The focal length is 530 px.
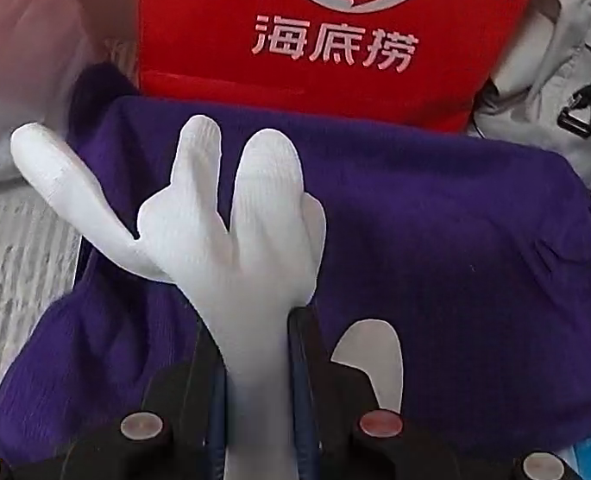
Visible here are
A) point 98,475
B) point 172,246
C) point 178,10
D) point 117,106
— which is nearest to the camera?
point 98,475

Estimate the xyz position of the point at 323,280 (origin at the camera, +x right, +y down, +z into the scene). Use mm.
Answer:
(16, 23, 303)

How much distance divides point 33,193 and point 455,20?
27.3cm

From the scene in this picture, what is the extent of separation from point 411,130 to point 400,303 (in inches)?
4.57

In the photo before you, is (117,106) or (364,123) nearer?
(117,106)

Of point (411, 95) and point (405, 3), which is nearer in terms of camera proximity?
point (405, 3)

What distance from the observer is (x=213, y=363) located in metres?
0.101

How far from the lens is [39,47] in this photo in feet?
0.785

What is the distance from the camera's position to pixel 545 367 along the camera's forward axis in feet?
0.970

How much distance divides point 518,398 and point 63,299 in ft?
0.818

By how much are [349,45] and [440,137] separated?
9.8 cm

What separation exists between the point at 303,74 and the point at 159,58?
87 mm

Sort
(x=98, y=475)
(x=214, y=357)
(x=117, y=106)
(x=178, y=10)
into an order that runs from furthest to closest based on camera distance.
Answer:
(x=117, y=106)
(x=178, y=10)
(x=214, y=357)
(x=98, y=475)

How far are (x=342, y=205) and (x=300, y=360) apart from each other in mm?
237

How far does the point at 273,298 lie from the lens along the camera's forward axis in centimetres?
13.1

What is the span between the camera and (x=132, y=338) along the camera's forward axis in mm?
244

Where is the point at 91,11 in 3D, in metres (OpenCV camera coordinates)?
(-0.130, -0.145, 0.299)

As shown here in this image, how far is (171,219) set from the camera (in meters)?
0.136

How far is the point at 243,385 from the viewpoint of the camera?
11.8cm

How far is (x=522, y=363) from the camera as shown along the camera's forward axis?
0.298 meters

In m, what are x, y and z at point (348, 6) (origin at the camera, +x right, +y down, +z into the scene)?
(0.030, -0.126, 0.268)

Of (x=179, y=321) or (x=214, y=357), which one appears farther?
(x=179, y=321)

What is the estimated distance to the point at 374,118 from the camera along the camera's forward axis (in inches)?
13.30
